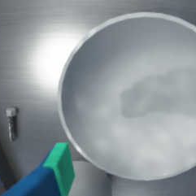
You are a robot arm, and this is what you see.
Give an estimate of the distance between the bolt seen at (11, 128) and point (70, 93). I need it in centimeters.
~8.5 centimeters.
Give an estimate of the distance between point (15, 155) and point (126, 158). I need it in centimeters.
~12.7 centimeters.
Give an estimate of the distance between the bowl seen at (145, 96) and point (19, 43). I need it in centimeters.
~12.1 centimeters.
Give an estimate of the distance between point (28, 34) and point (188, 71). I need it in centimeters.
~13.9 centimeters.
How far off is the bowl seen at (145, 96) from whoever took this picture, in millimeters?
~179 millimeters.
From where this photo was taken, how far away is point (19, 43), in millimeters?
~189 millimeters.
